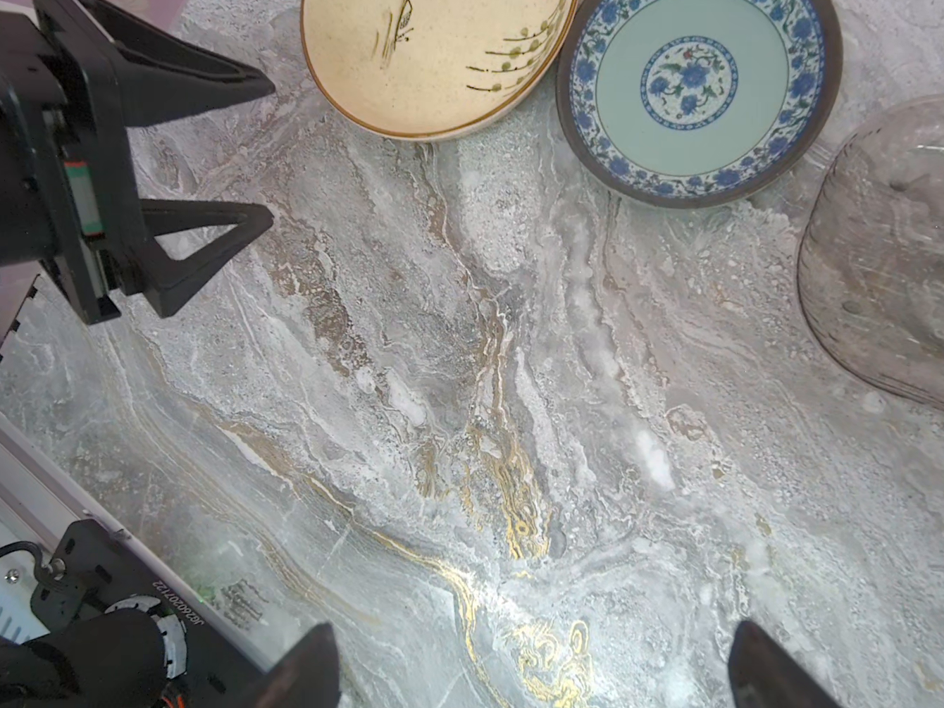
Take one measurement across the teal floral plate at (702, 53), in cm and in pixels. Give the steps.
True span ≈ 15.0 cm
Edge pixels: (557, 87), (837, 87)
Span in the image = 837 - 557 = 280 px
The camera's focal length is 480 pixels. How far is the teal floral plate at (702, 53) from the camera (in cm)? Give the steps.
Distance = focal length · true span / span in the image = 480 · 15.0 / 280 = 25.7 cm
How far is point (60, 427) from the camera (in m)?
0.35
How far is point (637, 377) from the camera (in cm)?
27.1
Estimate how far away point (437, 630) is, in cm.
28.2
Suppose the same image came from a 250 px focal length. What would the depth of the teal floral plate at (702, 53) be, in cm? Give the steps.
Distance = focal length · true span / span in the image = 250 · 15.0 / 280 = 13.4 cm
